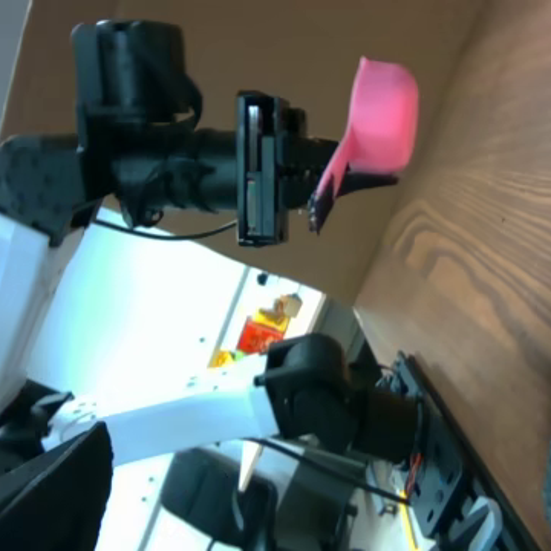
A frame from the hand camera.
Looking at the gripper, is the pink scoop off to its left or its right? right
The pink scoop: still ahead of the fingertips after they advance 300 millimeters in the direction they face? nope
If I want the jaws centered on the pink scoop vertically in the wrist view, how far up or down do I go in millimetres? up: 13 millimeters
